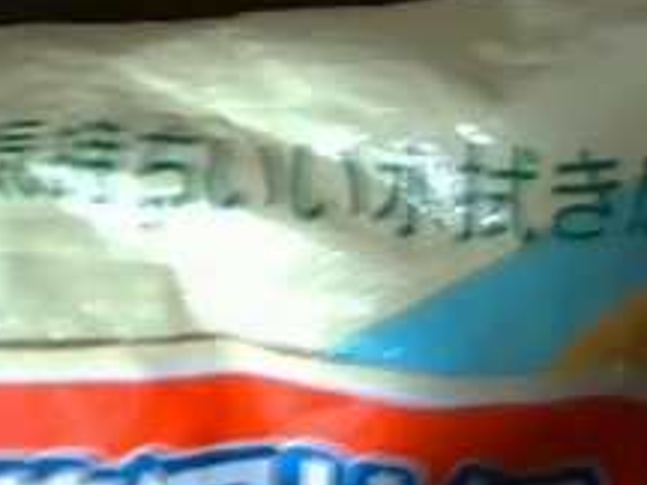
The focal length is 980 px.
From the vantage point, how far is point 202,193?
0.093 m

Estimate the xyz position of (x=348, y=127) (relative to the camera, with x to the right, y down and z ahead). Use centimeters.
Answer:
(0.2, -1.1, 9.3)

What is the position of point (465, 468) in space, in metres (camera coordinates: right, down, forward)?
(0.014, 0.023, 0.096)

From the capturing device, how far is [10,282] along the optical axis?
9.8 cm

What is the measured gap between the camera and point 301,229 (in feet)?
0.305

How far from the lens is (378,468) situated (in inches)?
3.82

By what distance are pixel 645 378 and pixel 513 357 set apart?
13mm

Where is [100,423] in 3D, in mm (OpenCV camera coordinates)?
(-23, 19, 99)

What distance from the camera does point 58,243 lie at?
0.097 metres

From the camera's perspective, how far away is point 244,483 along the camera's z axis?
98 mm

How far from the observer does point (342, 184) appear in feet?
0.306

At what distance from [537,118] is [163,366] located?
0.144ft

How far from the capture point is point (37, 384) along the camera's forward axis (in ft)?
0.326

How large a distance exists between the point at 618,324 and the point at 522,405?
0.012 meters

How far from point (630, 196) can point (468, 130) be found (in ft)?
0.055

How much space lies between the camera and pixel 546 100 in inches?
3.58

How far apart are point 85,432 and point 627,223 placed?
0.190ft
